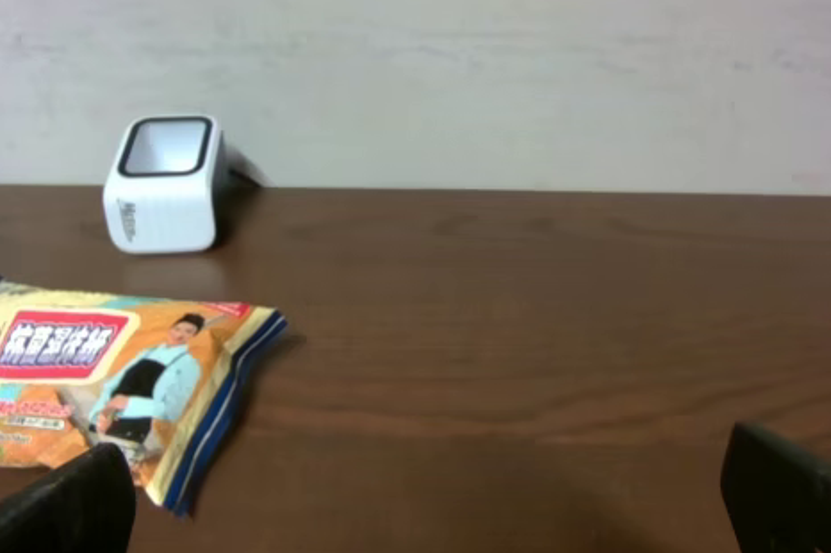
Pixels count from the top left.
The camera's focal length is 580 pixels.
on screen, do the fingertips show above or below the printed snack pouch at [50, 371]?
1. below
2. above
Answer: 1
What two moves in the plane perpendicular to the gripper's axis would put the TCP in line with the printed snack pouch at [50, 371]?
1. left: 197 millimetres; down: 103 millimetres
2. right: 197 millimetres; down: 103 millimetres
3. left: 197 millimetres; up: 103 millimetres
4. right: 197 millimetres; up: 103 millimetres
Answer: 1
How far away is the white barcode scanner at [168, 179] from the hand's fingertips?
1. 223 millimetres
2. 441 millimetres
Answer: 2
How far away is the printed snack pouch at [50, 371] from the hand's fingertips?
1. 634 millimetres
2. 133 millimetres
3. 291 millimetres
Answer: 3
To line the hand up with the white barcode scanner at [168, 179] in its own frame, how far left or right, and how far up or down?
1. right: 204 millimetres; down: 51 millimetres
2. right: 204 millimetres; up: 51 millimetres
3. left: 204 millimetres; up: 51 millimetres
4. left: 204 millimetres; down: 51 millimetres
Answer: 4
